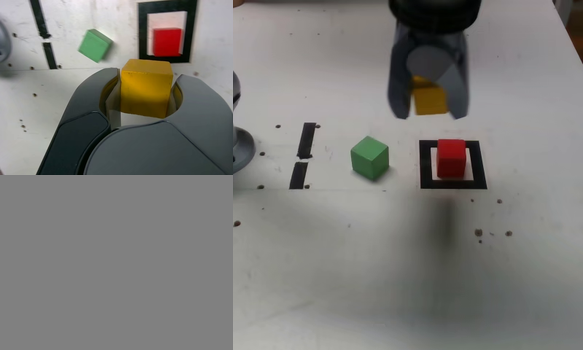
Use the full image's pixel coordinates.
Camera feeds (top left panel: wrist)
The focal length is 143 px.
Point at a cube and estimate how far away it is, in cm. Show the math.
Pixel: (146, 87)
Edges: (121, 84), (170, 90)
Apparent span = sqrt((170 - 121)^2 + (90 - 84)^2) = 49 px
Real span: about 3.5 cm
Depth = focal length * real span / apparent span = 143 * 3.5 / 49 = 10.2 cm
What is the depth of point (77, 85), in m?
0.309
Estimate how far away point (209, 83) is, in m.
0.278
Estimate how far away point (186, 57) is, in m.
0.262
